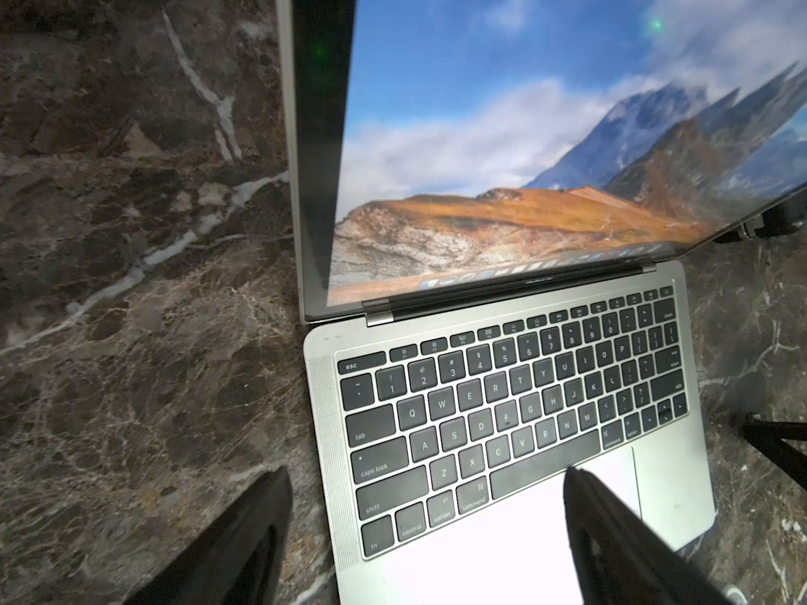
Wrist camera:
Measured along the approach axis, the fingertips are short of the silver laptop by 6.2 cm.
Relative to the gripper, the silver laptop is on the right.
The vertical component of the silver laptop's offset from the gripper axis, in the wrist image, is 6.1 cm up.
